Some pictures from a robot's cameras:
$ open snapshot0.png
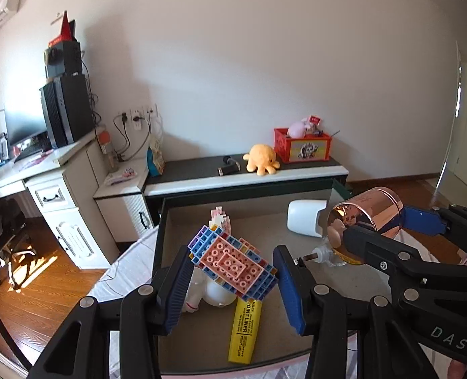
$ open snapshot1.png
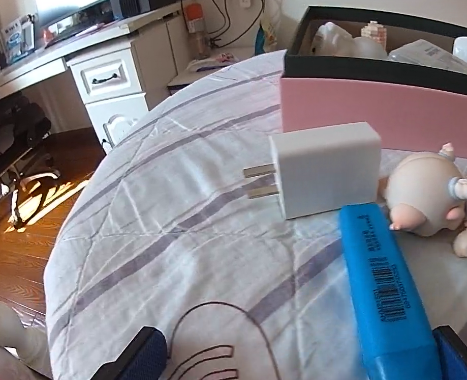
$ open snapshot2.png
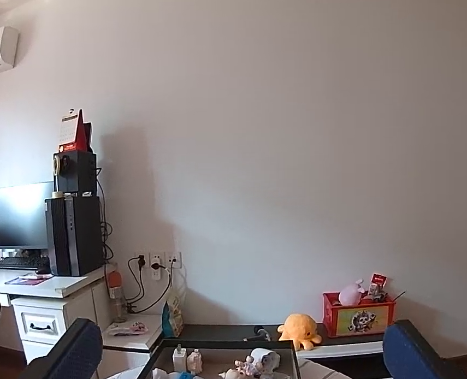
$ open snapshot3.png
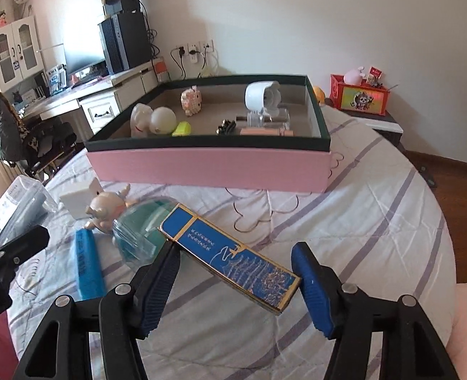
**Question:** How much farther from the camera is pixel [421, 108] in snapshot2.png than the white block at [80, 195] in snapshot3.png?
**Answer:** 146.4 cm.

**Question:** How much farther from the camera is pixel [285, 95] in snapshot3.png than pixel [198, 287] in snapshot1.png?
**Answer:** 24.0 cm.

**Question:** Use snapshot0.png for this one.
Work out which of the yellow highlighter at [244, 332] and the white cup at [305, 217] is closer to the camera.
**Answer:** The yellow highlighter.

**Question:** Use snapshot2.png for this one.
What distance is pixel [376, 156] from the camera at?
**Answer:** 166.8 cm.

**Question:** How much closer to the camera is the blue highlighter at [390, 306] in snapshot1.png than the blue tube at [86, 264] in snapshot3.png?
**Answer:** 5.8 cm.

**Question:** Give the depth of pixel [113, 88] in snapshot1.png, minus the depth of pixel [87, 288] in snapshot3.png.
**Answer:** 91.0 cm.

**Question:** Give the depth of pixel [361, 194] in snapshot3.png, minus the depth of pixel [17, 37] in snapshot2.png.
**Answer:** -168.6 cm.

